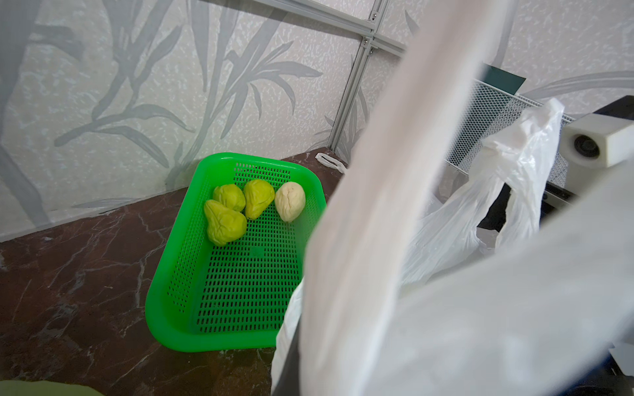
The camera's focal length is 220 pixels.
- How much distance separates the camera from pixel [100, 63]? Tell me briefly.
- Relative to the camera, pixel [100, 63] sits at a depth of 0.341 m.
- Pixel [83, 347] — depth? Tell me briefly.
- The distance between the lens and pixel [83, 347] is 0.292 m.
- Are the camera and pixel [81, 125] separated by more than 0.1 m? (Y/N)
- Y
